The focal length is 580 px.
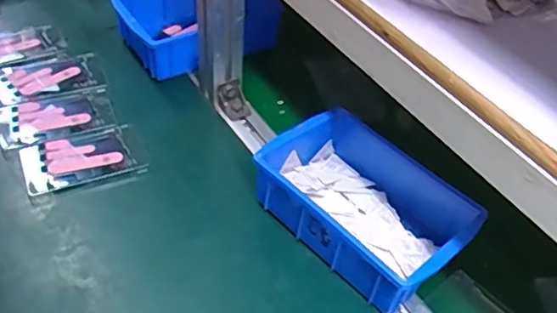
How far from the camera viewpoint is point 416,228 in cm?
59.6

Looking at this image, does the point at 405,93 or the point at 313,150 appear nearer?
the point at 405,93

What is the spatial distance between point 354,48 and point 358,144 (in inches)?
7.19

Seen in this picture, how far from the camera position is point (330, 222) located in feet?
1.763

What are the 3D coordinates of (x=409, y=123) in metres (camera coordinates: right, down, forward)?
(0.156, -0.039, 0.690)

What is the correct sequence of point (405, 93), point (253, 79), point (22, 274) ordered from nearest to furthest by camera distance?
point (405, 93) < point (22, 274) < point (253, 79)

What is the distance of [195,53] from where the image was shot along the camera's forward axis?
72.5 centimetres

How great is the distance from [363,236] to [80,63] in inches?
17.22

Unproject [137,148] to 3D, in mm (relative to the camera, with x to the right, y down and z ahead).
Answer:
(-158, -9, 650)

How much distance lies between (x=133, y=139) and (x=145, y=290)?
19.4cm

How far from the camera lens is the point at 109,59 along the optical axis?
0.771 metres

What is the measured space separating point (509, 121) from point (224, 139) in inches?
14.89

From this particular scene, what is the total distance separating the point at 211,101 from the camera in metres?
0.713

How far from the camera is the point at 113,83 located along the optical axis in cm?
73.2

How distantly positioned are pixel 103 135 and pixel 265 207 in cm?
20.8

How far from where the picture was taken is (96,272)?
0.546 meters

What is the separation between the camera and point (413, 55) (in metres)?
0.440

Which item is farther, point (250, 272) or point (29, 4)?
point (29, 4)

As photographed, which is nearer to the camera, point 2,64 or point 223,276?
point 223,276

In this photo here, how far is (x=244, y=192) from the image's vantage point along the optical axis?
623 mm

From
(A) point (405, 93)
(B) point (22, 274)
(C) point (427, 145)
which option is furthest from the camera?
(C) point (427, 145)

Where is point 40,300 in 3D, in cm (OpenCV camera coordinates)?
(-21.1, 12.8, 51.5)

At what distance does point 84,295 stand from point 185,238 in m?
0.108
